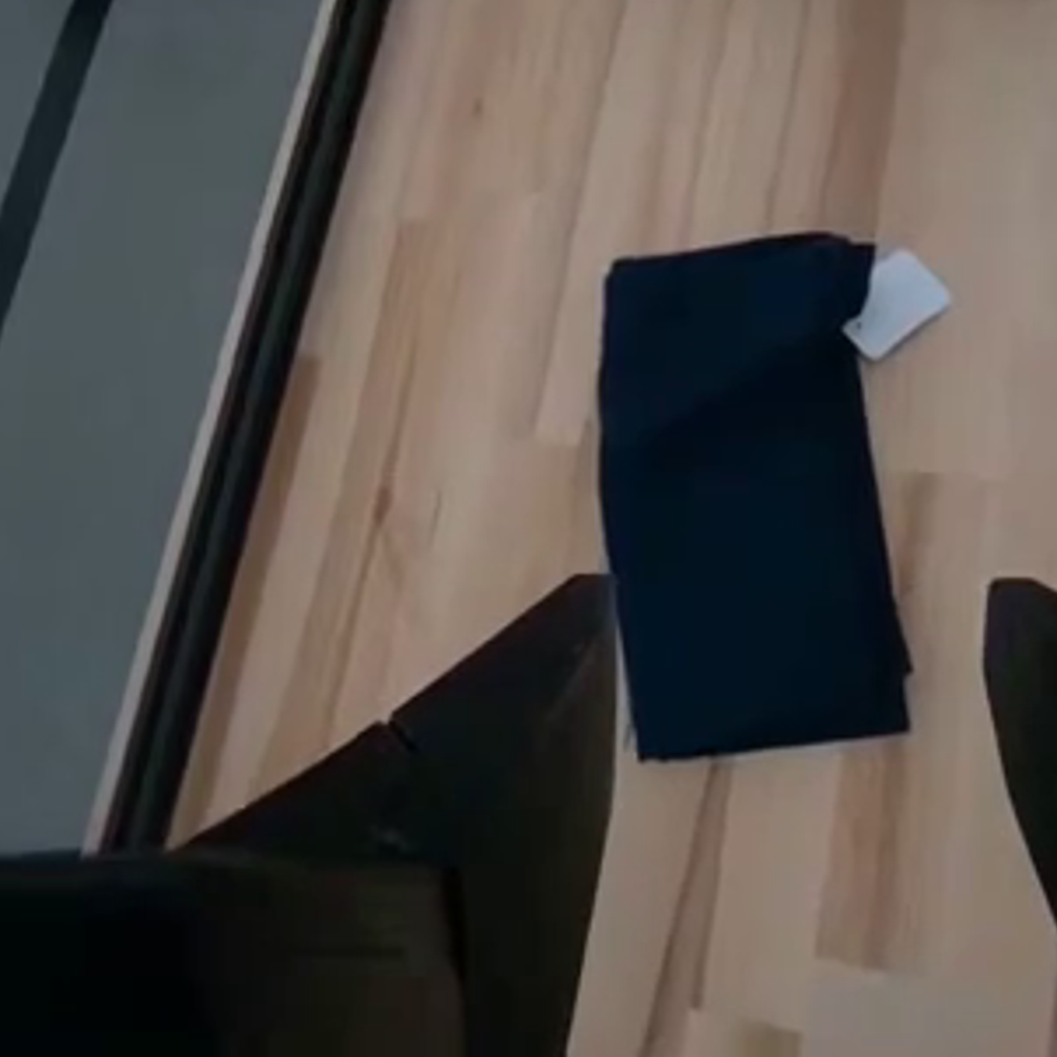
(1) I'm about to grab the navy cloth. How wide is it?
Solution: ~0.115 meters
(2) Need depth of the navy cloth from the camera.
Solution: ~0.462 meters
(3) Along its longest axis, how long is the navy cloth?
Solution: ~0.217 meters
